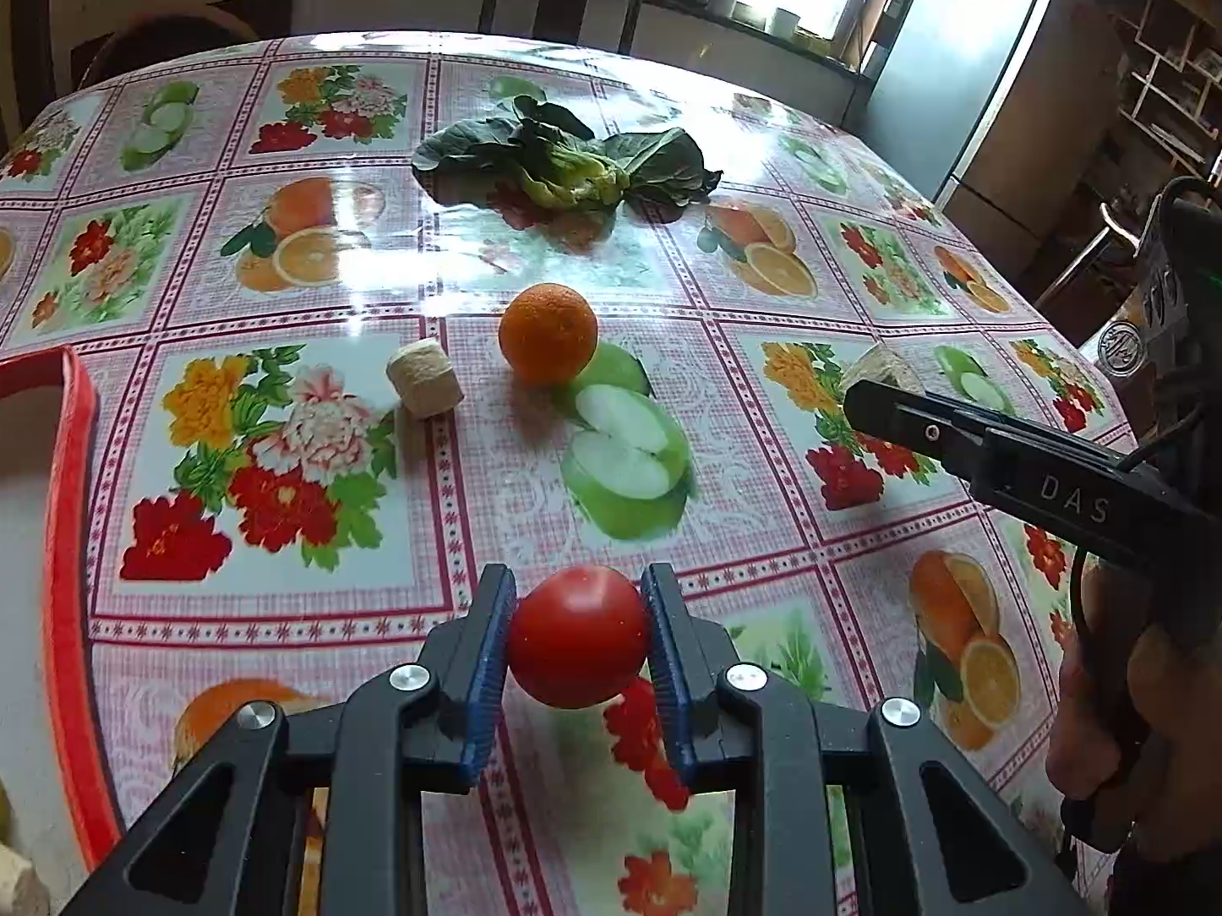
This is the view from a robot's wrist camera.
> With equal real widths, which would appear wider in the image: the red tomato @ (580, 631) or the orange @ (548, 330)?
the red tomato
> If the camera faces along -z, as in OpenGL, which would have the smaller z coordinate, the red tomato @ (580, 631) or the orange @ (548, 330)?
the orange
